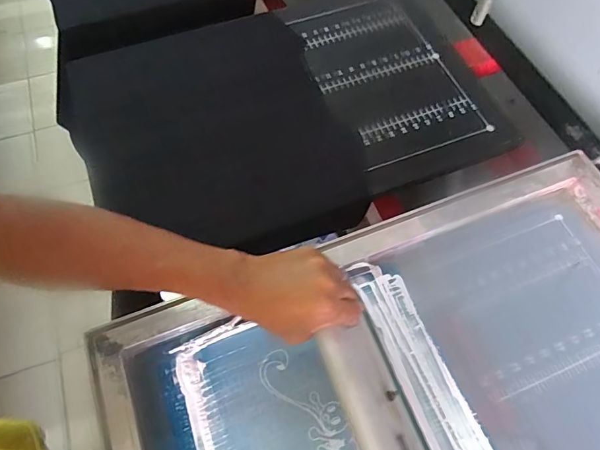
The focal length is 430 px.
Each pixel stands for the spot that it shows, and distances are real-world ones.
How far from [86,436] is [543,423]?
1200 mm

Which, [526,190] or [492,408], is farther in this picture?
[526,190]

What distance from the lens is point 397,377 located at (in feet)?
1.529

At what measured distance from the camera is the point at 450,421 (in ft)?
1.494

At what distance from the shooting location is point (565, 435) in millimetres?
448

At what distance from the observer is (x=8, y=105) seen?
65.66 inches

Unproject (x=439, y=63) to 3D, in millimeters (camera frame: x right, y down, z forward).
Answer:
(223, -257, 679)

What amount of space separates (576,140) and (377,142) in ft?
0.918

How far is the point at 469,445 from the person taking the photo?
1.460ft

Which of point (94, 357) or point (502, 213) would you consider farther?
point (502, 213)

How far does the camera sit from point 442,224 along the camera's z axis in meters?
0.531

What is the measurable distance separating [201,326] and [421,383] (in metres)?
0.253

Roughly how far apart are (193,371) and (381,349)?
209 mm

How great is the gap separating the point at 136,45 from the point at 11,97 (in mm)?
1325

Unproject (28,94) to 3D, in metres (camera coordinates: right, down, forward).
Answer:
(-1.070, -0.514, 1.690)

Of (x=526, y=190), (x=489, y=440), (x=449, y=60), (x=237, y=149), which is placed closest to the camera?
(x=489, y=440)

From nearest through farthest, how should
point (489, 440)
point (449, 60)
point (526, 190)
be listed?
point (489, 440)
point (526, 190)
point (449, 60)

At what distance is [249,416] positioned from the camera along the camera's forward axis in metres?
0.456

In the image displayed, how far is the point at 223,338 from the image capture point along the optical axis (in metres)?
0.491

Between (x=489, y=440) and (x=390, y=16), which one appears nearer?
(x=489, y=440)

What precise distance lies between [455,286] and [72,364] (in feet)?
3.922

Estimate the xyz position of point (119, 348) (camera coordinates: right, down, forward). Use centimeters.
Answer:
(-19.3, 13.2, 46.0)

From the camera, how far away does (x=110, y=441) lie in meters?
0.420
